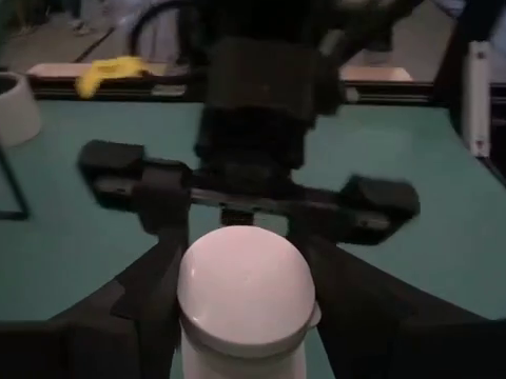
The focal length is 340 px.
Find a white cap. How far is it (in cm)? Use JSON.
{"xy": [246, 288], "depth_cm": 9.0}
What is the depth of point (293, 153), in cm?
18.0
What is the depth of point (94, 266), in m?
0.317
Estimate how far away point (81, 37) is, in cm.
330.2
